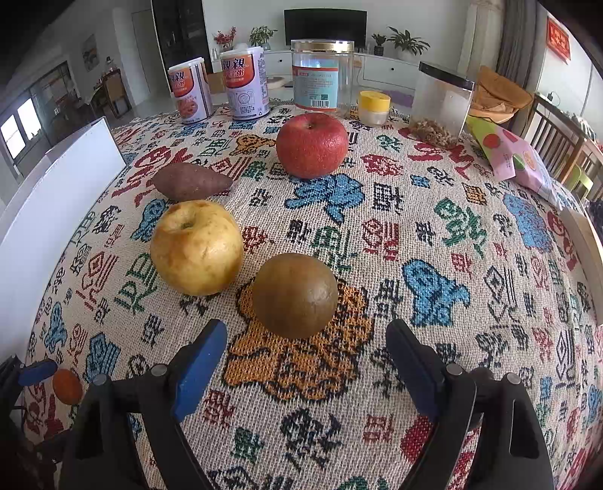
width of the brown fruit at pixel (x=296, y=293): 4 cm
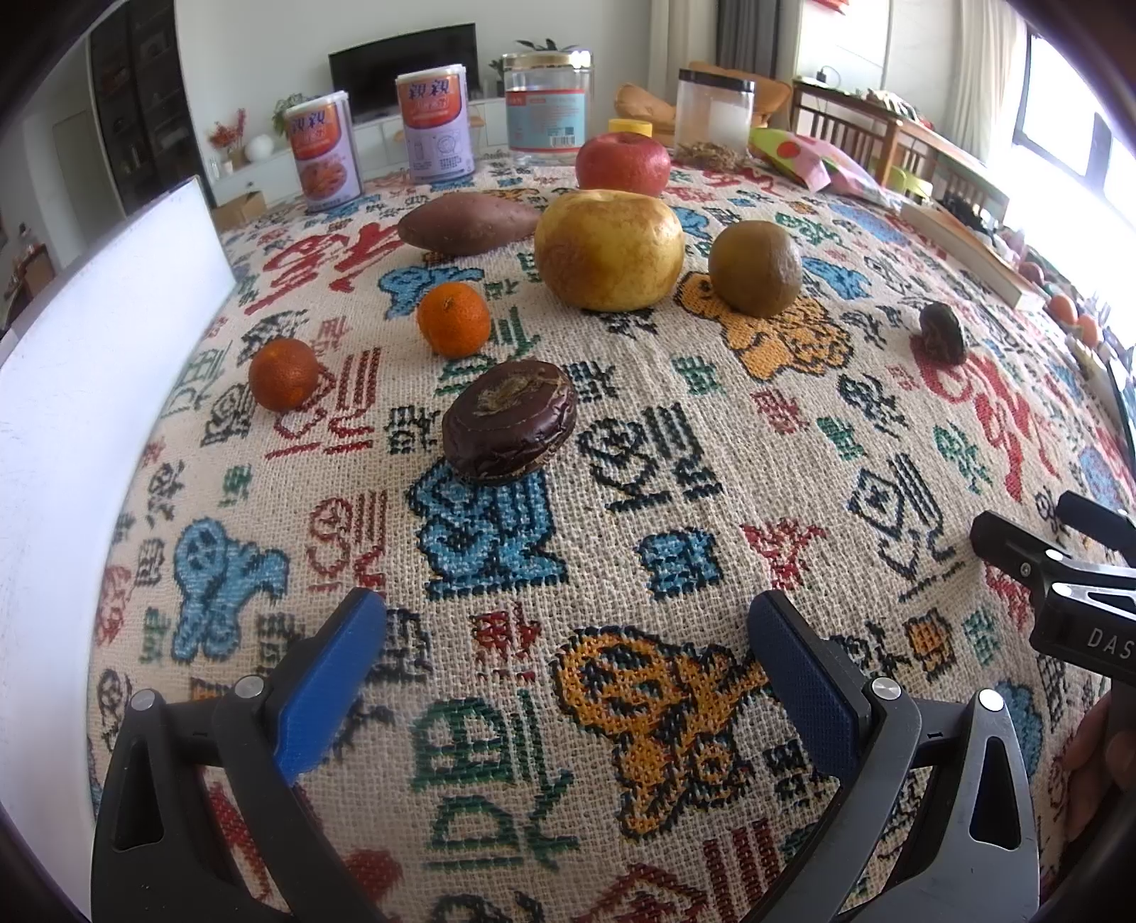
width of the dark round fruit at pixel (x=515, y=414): 4 cm
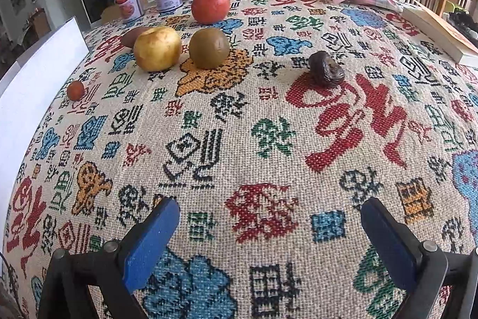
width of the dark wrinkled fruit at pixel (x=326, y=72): 4 cm
